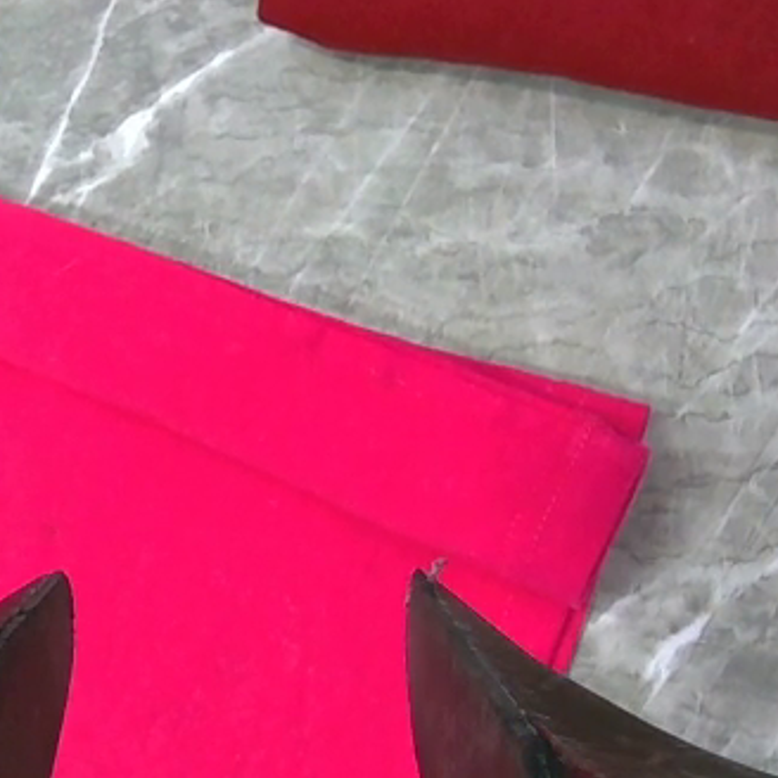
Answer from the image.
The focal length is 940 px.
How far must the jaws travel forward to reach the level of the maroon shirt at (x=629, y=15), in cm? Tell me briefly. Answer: The maroon shirt at (x=629, y=15) is 14 centimeters ahead.
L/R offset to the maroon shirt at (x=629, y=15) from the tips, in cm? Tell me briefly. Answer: 9 centimeters to the right.
